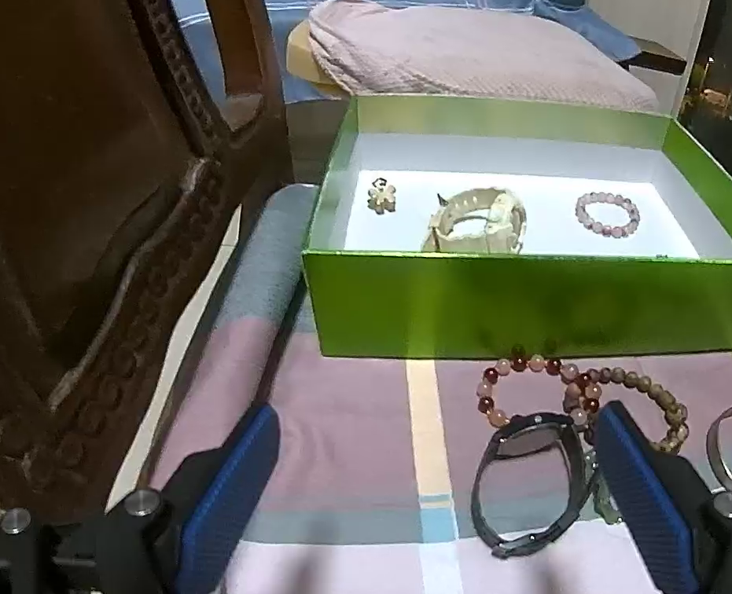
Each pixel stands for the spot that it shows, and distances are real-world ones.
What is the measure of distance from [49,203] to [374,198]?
0.25 metres

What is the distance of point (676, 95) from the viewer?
0.99 m

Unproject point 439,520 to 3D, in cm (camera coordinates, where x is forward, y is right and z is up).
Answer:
(19.2, 2.9, -9.8)

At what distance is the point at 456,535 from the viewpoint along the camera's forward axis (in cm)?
18.6

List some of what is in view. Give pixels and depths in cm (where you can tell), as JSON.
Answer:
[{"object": "green box", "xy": [544, 305], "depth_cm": 22.3}, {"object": "charm", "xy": [380, 194], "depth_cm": 35.3}, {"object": "dark watch", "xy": [525, 485], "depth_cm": 20.0}, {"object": "wooden bead bracelet", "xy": [657, 407]}]

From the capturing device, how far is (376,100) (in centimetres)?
35.9

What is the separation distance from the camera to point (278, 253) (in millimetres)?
278

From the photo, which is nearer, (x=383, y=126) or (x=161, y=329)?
(x=161, y=329)

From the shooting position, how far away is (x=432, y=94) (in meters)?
0.35

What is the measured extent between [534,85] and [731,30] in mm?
955

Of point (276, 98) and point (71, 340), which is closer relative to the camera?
point (71, 340)

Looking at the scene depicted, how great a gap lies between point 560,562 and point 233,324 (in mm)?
188

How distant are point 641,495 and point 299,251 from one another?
23.5cm

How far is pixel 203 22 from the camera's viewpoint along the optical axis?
75.3 centimetres

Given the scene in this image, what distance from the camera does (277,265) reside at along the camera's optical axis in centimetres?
27.0

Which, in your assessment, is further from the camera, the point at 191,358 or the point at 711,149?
the point at 711,149

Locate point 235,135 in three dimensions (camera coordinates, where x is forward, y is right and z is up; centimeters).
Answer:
(25.8, -7.6, 9.0)

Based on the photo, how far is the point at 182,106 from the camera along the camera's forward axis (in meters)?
0.20
